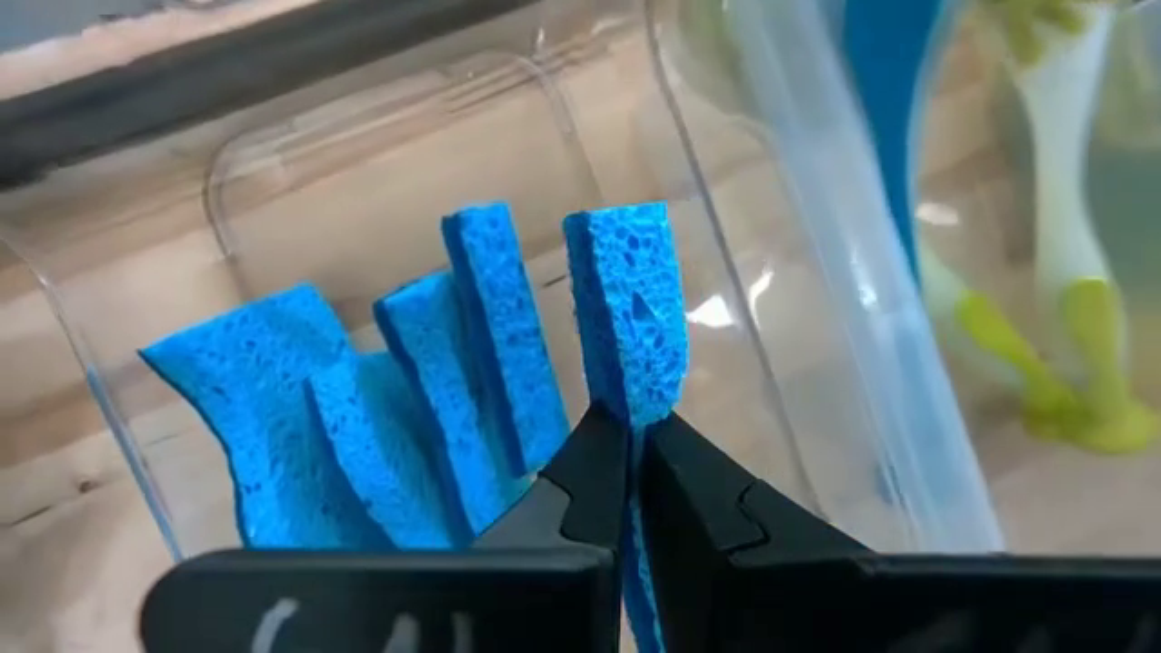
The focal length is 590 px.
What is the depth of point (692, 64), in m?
0.24
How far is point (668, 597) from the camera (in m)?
0.08
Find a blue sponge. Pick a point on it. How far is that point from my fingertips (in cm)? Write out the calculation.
Where the fingertips would meet: pixel (638, 434), depth ≈ 11.0 cm
Blue sponge: pixel (481, 242), depth ≈ 13.0 cm
Forward = object depth - fingertip depth = 13.0 - 11.0 = 2.0 cm
Right of the fingertips ≈ -3.3 cm
Down from the fingertips ≈ -3.9 cm
Total distance = sqrt(forward^2 + right^2 + down^2) = sqrt(2.0^2 + (-3.3)^2 + (-3.9)^2) = 5.5 cm
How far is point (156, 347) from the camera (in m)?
0.16
